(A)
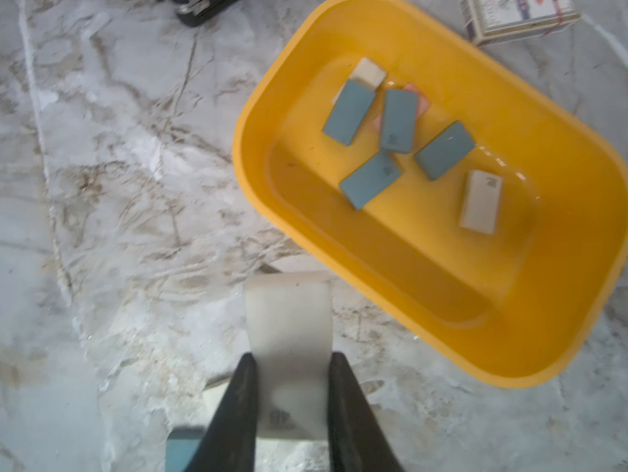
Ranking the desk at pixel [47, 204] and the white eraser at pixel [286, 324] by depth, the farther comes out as the desk.
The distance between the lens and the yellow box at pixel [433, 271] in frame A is 24.7 centimetres.
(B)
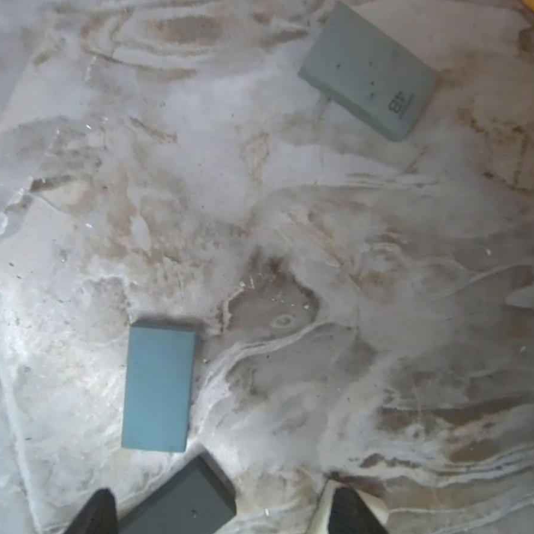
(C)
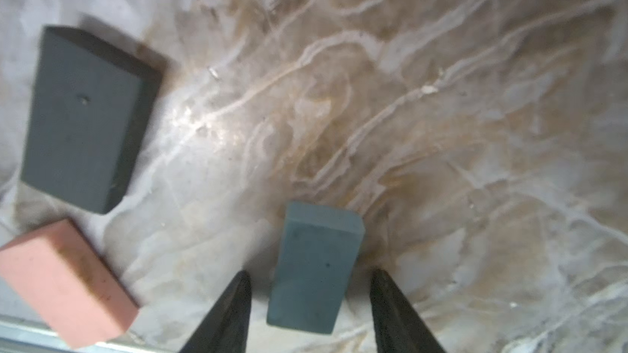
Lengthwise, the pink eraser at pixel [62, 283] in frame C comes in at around 4.5 centimetres.
